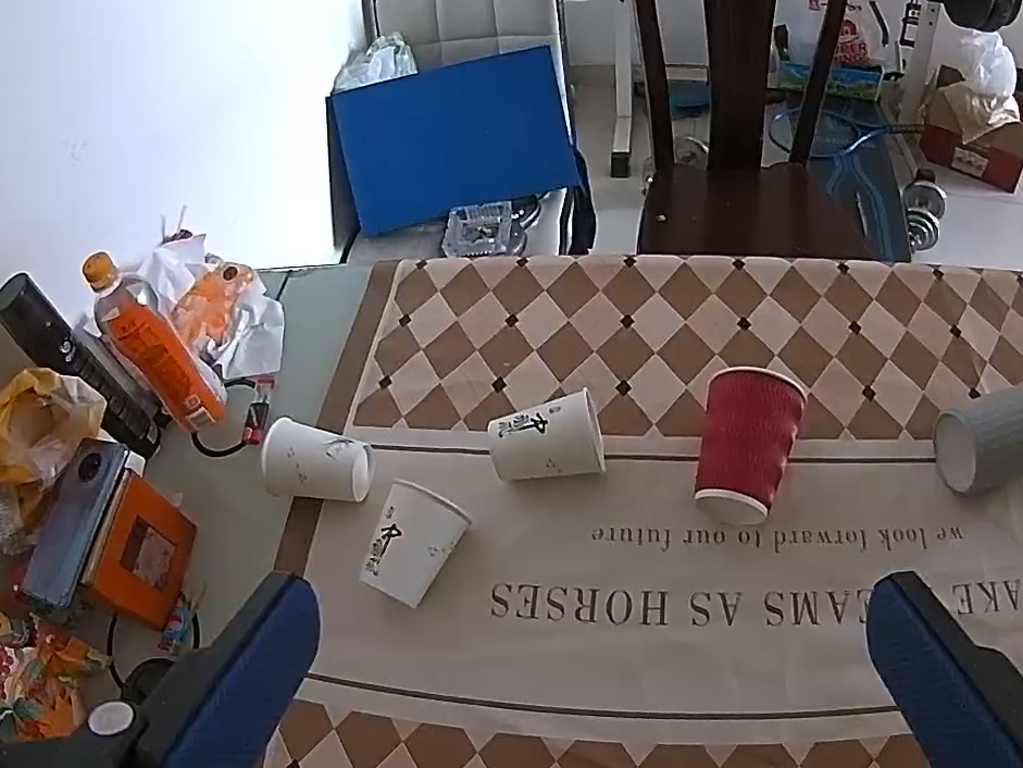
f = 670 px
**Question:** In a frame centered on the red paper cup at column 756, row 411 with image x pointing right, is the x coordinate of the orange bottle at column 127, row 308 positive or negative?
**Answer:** Negative.

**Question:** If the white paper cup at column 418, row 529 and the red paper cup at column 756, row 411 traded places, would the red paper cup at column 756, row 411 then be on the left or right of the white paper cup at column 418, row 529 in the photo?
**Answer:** Left.

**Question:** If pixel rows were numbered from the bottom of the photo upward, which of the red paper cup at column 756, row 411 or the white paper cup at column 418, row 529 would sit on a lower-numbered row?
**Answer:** The white paper cup.

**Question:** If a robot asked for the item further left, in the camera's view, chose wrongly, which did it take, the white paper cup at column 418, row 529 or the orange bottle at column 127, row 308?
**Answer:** The white paper cup.

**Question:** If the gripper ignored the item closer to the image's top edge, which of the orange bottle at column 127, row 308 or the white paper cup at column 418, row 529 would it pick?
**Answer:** The white paper cup.

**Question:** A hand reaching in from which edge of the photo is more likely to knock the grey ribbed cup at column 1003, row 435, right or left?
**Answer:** Right.

